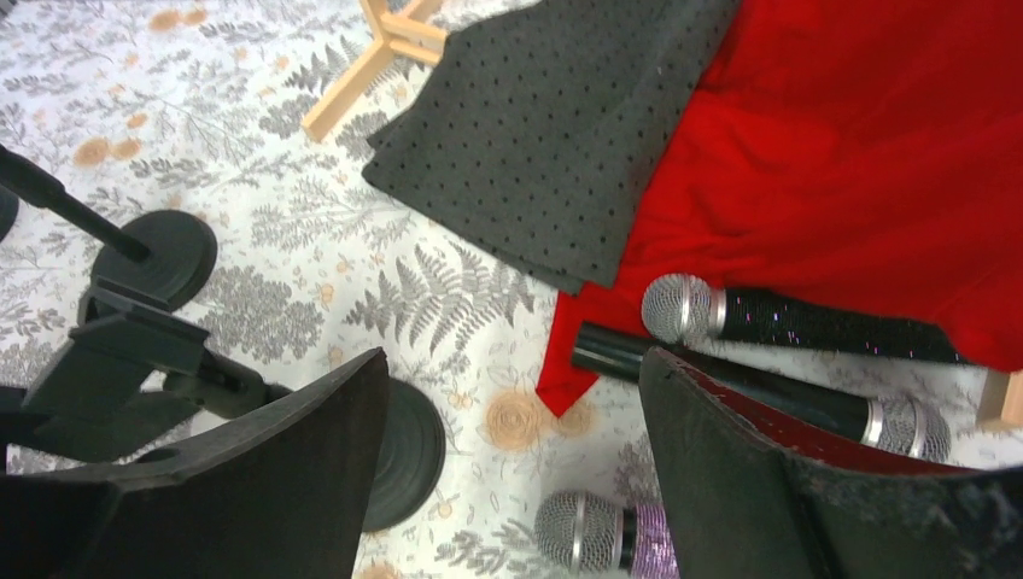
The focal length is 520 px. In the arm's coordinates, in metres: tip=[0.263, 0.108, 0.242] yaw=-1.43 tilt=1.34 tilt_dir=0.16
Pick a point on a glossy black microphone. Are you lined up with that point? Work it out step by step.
Glossy black microphone: at (893, 425)
Where the gripper would land if lowered straight down: (559, 474)
Gap right in the image ≈ 0.201 m
Gap up in the image ≈ 0.017 m
Image right, in the arm's axes = (cos(yaw), sin(yaw)) = (cos(-1.43), sin(-1.43)) = (0.140, -0.990)
Image up, in the arm's axes = (-sin(yaw), cos(yaw)) = (0.990, 0.140)
Move = gap right · image right + gap up · image up = 0.201 · (0.140, -0.990) + 0.017 · (0.990, 0.140) = (0.045, -0.197) m
New position = tip + move = (0.263, 0.108) + (0.045, -0.197) = (0.308, -0.089) m
Distance to move = √(0.045² + (-0.197)²) = 0.202 m
Lined up (within 0.02 m)? 0.202 ≥ 0.02, so no
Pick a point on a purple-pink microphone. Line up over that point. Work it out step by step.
Purple-pink microphone: at (598, 537)
Where the gripper would land if lowered straight down: (559, 474)
Gap right in the image ≈ 0.024 m
Gap up in the image ≈ -0.041 m
Image right, in the arm's axes = (cos(yaw), sin(yaw)) = (cos(-1.43), sin(-1.43)) = (0.140, -0.990)
Image up, in the arm's axes = (-sin(yaw), cos(yaw)) = (0.990, 0.140)
Move = gap right · image right + gap up · image up = 0.024 · (0.140, -0.990) + (-0.041) · (0.990, 0.140) = (-0.037, -0.030) m
New position = tip + move = (0.263, 0.108) + (-0.037, -0.030) = (0.226, 0.078) m
Distance to move = √((-0.037)² + (-0.030)²) = 0.048 m
Already lined up (within 0.02 m)? 0.048 ≥ 0.02, so no
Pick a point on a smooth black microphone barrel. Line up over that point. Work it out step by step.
Smooth black microphone barrel: at (608, 350)
Where the gripper would land if lowered straight down: (559, 474)
Gap right in the image ≈ 0.039 m
Gap up in the image ≈ 0.075 m
Image right, in the arm's axes = (cos(yaw), sin(yaw)) = (cos(-1.43), sin(-1.43)) = (0.140, -0.990)
Image up, in the arm's axes = (-sin(yaw), cos(yaw)) = (0.990, 0.140)
Move = gap right · image right + gap up · image up = 0.039 · (0.140, -0.990) + 0.075 · (0.990, 0.140) = (0.080, -0.028) m
New position = tip + move = (0.263, 0.108) + (0.080, -0.028) = (0.343, 0.080) m
Distance to move = √(0.080² + (-0.028)²) = 0.085 m
Already lined up (within 0.02 m)? 0.085 ≥ 0.02, so no
